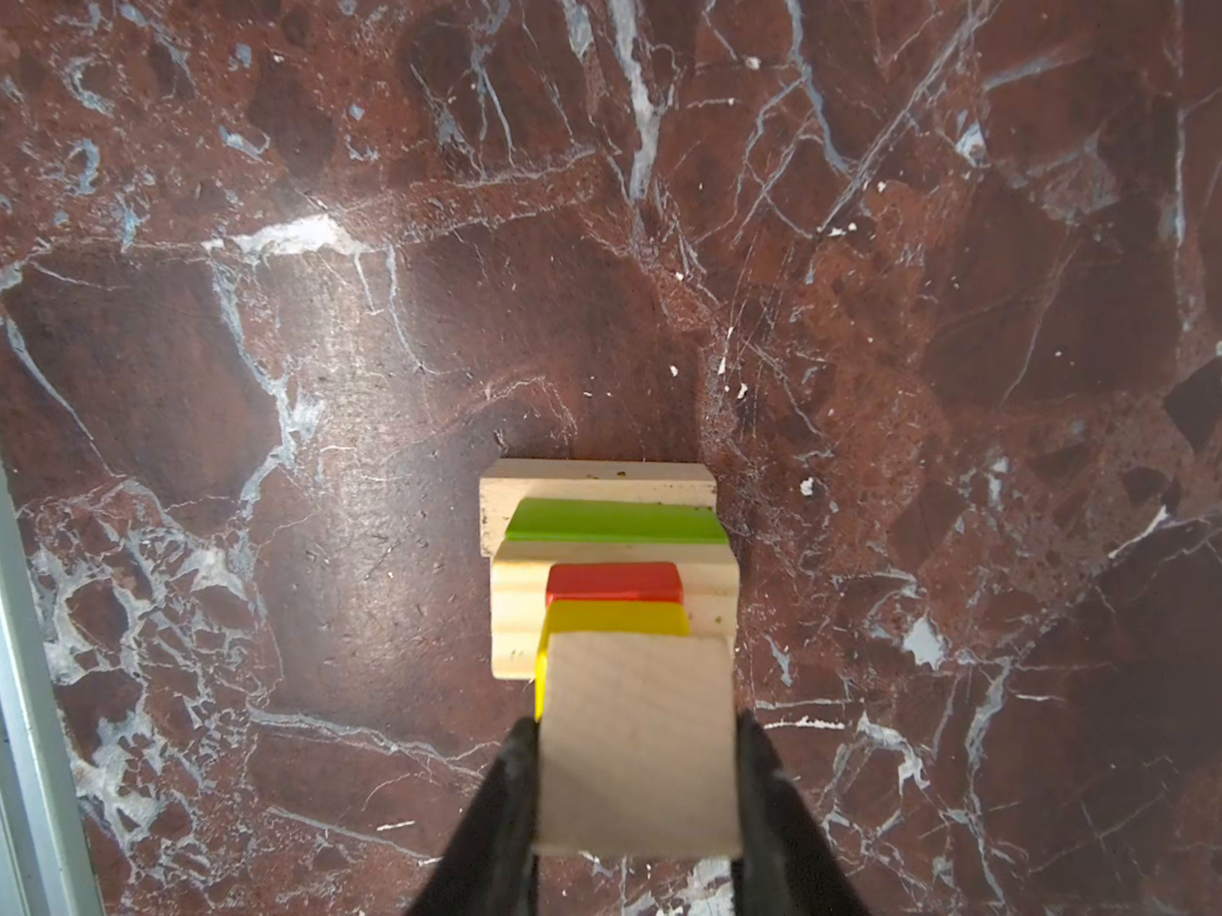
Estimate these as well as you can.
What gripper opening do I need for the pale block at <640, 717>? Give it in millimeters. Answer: Something like 29 mm.
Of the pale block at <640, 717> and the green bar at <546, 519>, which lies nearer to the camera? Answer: The pale block.
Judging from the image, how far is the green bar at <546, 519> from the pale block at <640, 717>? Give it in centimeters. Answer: Roughly 7.9 cm.
